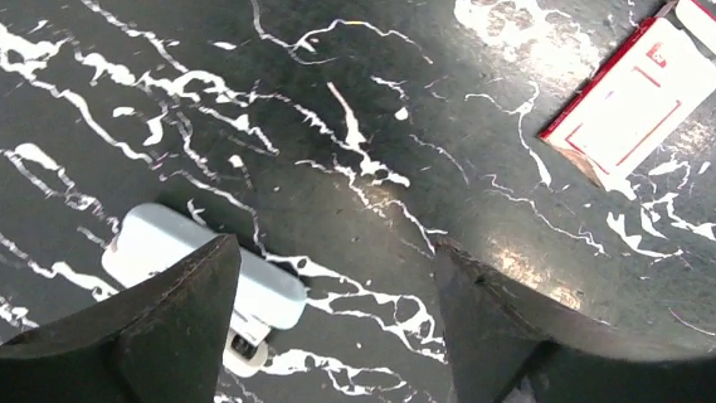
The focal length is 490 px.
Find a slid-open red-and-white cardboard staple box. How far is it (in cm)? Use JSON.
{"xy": [681, 52], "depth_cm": 20.6}
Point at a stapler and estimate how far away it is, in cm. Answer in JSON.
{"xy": [157, 237], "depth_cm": 24.9}
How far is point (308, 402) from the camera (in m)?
0.29
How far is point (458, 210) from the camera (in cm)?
24.9
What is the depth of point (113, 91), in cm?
26.3
